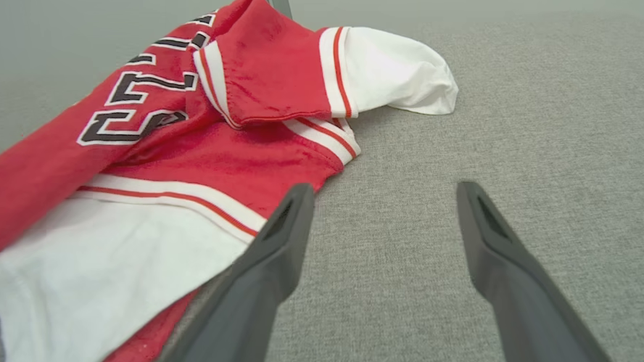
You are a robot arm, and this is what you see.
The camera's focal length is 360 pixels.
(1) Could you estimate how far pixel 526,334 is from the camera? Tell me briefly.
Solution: The z-distance from the camera to pixel 526,334 is 6.1 cm.
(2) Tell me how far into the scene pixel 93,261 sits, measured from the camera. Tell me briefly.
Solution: Pixel 93,261 is at a depth of 19.5 cm.
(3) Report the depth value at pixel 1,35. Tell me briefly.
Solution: Along the camera's viewing axis, pixel 1,35 is 78.7 cm out.
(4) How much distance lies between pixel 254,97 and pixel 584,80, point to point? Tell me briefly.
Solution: The real-world distance between pixel 254,97 and pixel 584,80 is approximately 25.4 cm.
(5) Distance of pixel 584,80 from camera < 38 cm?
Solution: Yep
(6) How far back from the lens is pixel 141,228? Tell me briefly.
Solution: Pixel 141,228 appears at a camera distance of 20.3 cm.
